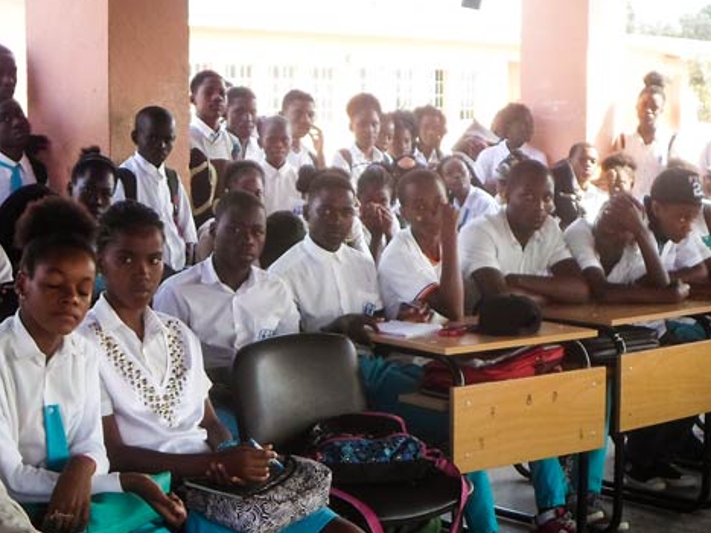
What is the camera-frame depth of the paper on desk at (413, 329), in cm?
455.9
